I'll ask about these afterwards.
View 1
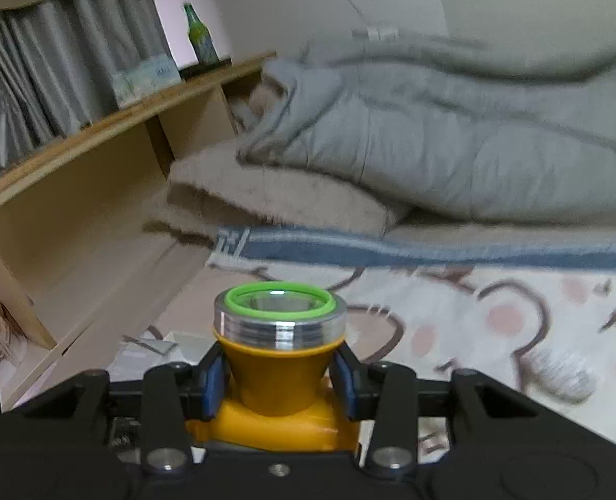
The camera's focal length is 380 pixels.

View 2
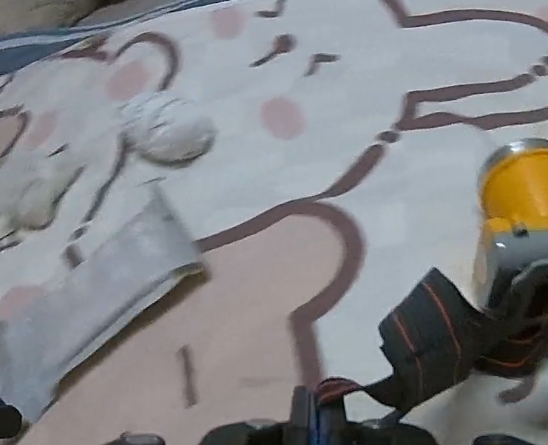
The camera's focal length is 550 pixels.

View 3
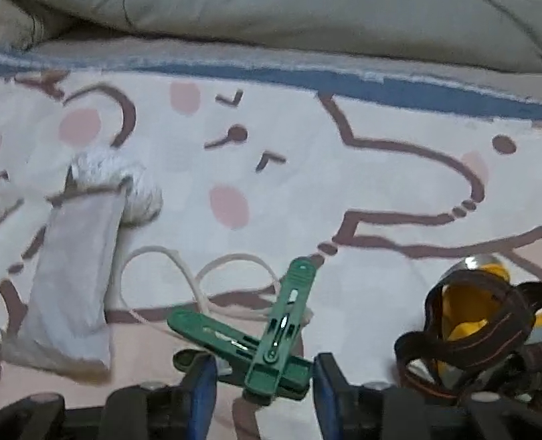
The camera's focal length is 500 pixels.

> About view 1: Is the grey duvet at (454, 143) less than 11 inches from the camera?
no
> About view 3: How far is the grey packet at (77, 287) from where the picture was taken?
11.3 inches
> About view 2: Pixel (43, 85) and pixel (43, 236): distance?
9.0 inches
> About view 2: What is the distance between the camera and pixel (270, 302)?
11.3 inches
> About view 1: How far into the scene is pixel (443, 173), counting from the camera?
23.6 inches
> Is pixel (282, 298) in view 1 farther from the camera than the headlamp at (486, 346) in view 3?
no
